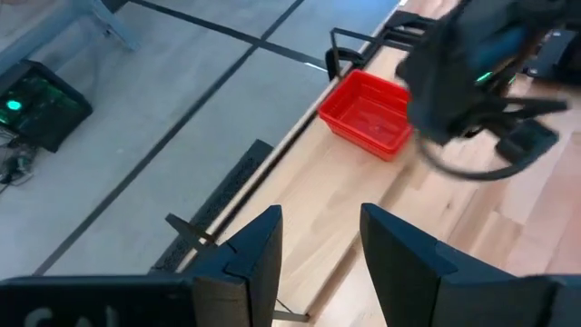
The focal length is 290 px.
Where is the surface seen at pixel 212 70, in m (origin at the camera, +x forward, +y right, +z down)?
(2.233, -0.614, -0.733)

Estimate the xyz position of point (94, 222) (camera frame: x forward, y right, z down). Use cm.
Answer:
(181.8, -124.0, 35.2)

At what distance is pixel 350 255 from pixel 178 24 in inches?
114.90

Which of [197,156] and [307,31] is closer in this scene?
[197,156]

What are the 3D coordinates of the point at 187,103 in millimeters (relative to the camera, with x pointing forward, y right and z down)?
(2126, -769, -461)

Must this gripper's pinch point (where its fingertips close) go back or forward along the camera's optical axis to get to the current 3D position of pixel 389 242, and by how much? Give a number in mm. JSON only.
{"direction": "back", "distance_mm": 30}

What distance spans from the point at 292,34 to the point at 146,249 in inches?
69.17

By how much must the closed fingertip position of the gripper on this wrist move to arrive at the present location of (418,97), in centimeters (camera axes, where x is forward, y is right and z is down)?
(14.1, 9.7, -7.8)

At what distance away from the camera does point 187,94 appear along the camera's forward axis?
85.58 inches

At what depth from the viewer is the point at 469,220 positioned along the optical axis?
47.2 cm

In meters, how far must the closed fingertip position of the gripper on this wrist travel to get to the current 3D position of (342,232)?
0.379

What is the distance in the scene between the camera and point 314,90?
184.6 centimetres

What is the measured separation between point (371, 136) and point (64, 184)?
235.1 cm

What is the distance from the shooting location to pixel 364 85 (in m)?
0.547

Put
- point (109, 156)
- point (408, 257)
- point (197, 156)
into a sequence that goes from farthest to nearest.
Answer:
point (109, 156), point (197, 156), point (408, 257)

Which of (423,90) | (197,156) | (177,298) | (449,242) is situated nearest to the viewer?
(177,298)

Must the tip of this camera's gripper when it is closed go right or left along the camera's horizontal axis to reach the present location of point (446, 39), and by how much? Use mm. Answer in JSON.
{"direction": "right", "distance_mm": 99}

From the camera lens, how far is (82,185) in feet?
6.603

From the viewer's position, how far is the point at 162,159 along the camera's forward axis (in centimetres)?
191.7

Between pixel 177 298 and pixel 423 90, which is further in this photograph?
pixel 423 90

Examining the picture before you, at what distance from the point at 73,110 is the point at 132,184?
1.009 m

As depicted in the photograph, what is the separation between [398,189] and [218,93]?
180.5 centimetres

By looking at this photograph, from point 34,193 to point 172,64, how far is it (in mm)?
1398

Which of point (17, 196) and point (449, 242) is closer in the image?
point (449, 242)

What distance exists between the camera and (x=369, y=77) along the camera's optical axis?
529 millimetres

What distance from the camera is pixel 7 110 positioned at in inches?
81.10

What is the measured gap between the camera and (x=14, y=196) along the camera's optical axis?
7.080 ft
